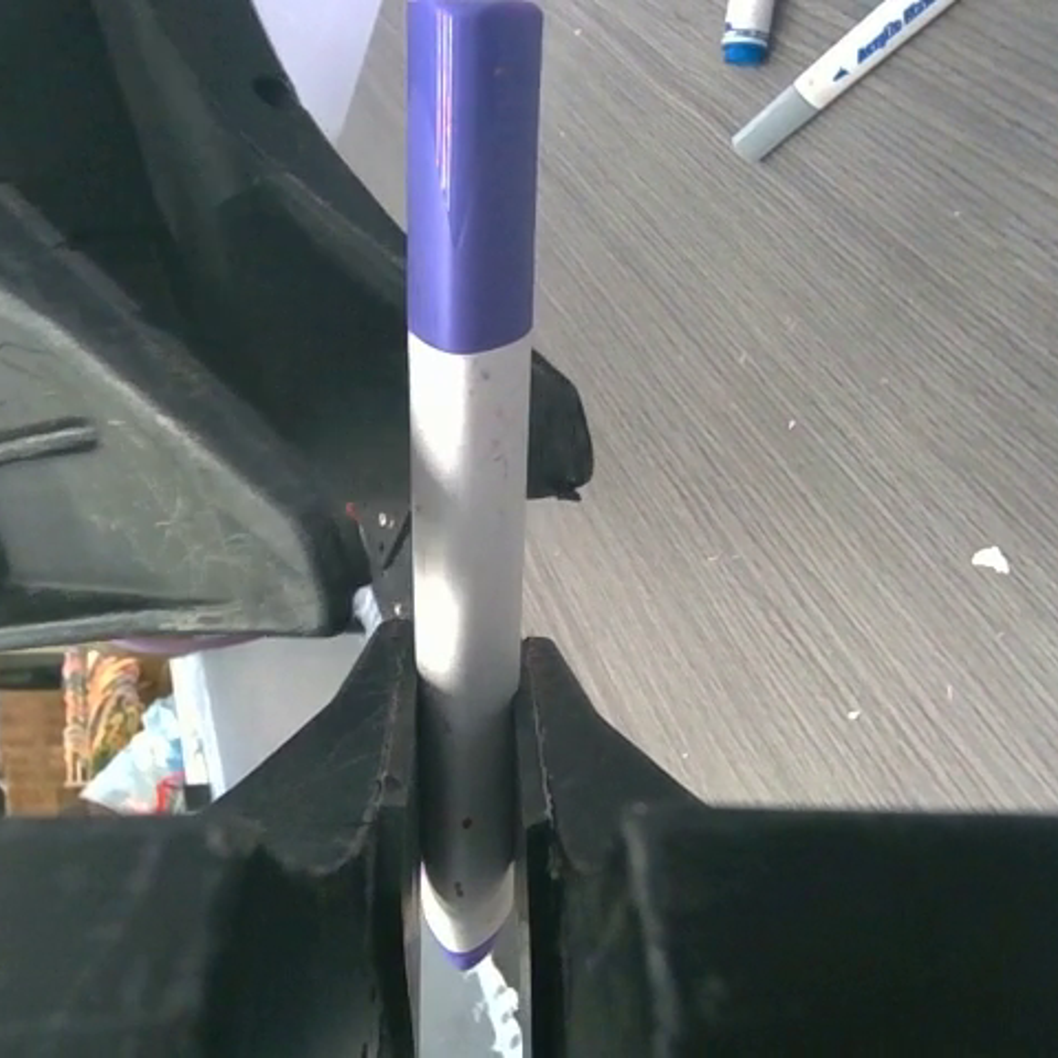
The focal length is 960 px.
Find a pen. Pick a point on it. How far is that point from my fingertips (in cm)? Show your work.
Where the fingertips would meet: at (474, 656), depth: about 14.9 cm
Pen: at (463, 508), depth: about 9.8 cm
Forward = object depth - fingertip depth = 9.8 - 14.9 = -5.1 cm
Right of the fingertips: about 0.0 cm
Down from the fingertips: about -2.1 cm
Distance = sqrt(forward^2 + right^2 + down^2) = sqrt((-5.1)^2 + 0.0^2 + (-2.1)^2) = 5.5 cm
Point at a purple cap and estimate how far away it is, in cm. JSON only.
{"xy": [470, 179], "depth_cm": 8.3}
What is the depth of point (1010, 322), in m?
0.249
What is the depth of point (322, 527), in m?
0.090
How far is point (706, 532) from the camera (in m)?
0.344
